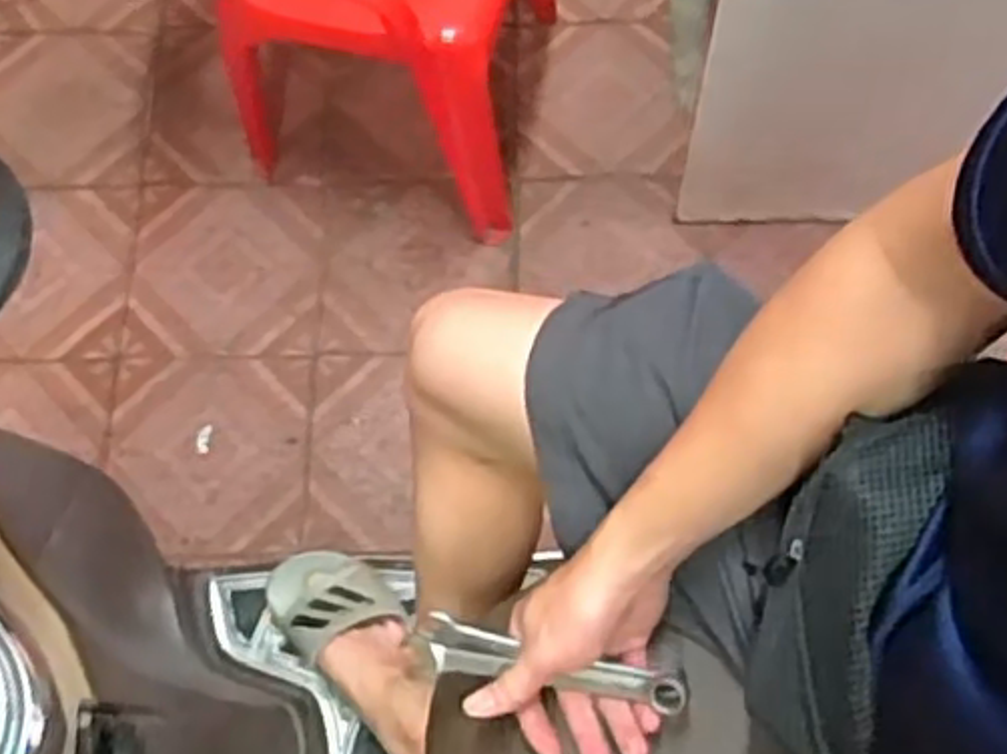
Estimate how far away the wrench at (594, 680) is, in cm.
67.3
